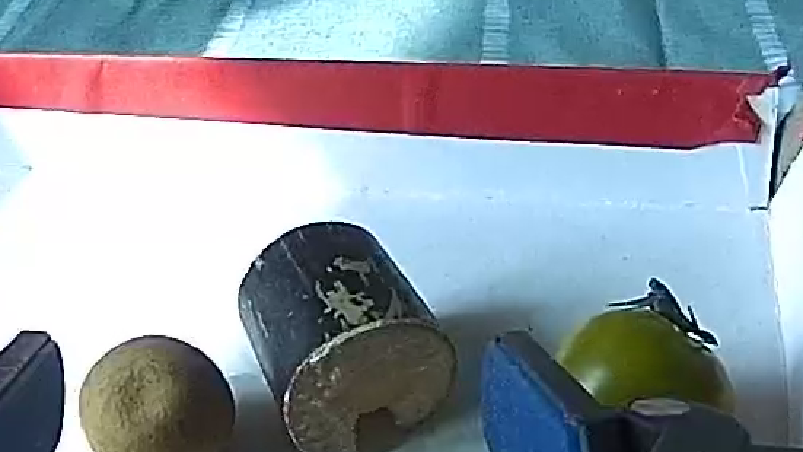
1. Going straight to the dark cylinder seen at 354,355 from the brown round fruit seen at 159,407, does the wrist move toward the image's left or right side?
Right.
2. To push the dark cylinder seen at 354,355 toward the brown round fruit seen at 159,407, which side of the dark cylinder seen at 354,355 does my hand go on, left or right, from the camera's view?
Right.
